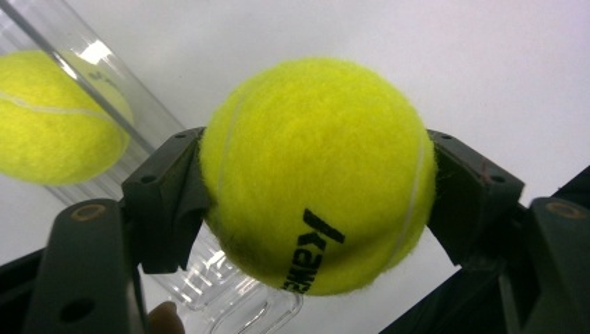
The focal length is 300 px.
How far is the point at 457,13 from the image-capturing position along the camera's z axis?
20.1 centimetres

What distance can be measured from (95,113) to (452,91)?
220mm

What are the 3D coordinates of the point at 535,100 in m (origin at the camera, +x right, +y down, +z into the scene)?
(0.177, -0.049, 0.221)

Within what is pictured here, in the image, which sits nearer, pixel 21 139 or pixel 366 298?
pixel 21 139

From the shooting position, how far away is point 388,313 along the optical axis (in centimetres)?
25.1

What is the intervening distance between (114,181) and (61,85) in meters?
0.084

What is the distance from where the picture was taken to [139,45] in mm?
184

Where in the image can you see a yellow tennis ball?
(316, 173)

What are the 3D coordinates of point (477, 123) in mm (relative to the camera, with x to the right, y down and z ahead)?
(134, -32, 221)

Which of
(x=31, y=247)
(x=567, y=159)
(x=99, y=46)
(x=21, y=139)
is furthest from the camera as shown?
(x=567, y=159)

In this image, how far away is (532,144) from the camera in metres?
0.229

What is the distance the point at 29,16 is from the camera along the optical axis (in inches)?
6.83

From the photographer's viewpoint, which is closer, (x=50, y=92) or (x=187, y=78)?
(x=50, y=92)

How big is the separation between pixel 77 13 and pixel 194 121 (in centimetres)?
8.9

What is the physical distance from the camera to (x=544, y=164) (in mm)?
234

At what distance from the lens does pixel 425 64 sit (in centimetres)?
20.7

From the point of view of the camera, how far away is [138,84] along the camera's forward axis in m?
0.189
